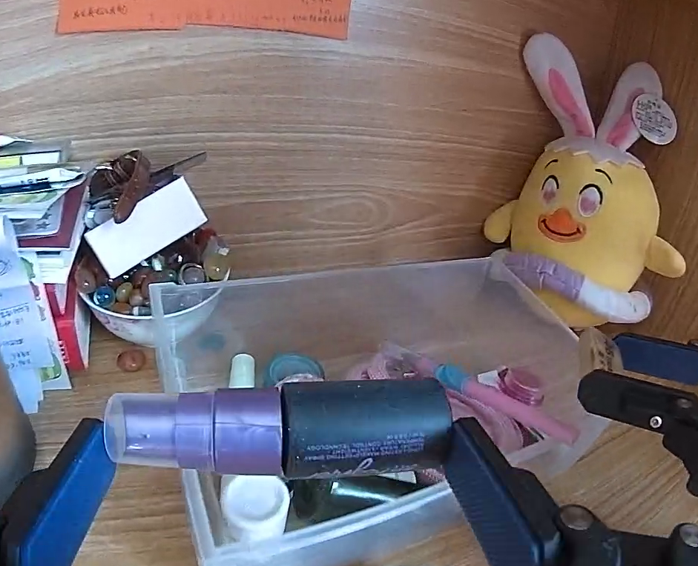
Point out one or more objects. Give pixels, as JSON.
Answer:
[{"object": "bead bowl", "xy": [151, 297]}, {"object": "clear plastic bin", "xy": [240, 564]}]

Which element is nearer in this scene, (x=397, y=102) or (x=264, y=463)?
(x=264, y=463)

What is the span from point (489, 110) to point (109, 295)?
363 mm

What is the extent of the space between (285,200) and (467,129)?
185 mm

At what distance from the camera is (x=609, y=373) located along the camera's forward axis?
162 mm

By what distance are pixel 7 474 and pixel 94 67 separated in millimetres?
261

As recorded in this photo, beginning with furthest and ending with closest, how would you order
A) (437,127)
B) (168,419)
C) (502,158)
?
1. (502,158)
2. (437,127)
3. (168,419)

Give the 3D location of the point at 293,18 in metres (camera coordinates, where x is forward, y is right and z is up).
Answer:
(0.288, -0.034, 0.192)

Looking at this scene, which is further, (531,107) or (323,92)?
(531,107)

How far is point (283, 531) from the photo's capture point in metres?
0.172

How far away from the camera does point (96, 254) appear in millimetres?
246

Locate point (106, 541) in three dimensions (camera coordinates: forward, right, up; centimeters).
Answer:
(18.0, -11.9, -13.3)

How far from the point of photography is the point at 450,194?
43.9 cm

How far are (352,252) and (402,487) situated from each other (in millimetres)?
259

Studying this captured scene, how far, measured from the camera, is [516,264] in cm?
38.7

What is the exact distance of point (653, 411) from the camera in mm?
141

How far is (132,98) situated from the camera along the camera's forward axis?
0.274 m

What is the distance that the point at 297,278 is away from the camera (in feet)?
0.905
